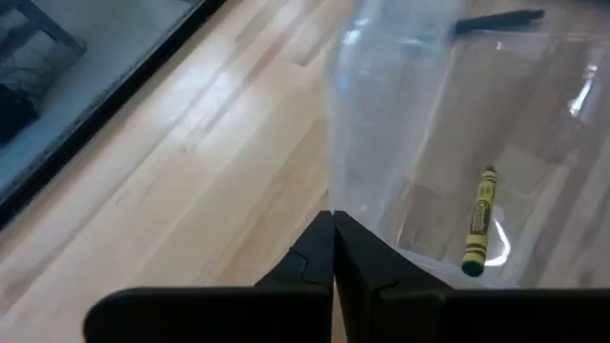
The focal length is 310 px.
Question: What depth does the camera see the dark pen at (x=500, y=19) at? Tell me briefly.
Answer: I'd say 24.8 centimetres.

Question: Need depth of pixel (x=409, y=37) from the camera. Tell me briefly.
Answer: Close to 26.9 centimetres.

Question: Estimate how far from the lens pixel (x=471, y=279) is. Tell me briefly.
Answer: 16.7 centimetres.

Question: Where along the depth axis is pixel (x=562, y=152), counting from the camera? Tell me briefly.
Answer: Maybe 18.4 centimetres.

